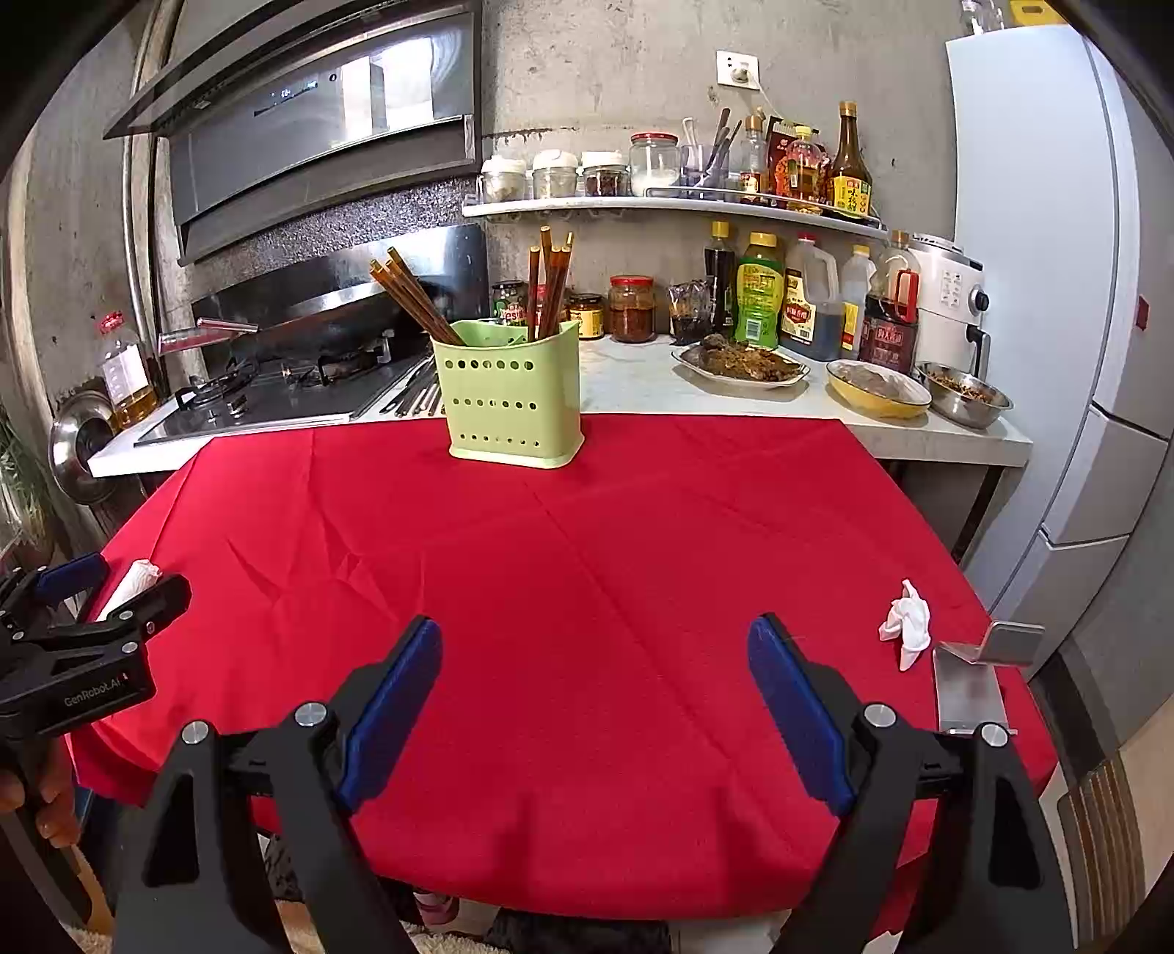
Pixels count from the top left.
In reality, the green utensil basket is 5.6 inches wide.
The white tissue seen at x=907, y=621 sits 9.6 inches from the camera.
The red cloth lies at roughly 8.4 inches from the camera.
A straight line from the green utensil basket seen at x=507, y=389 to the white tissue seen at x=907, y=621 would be 15.4 inches long.
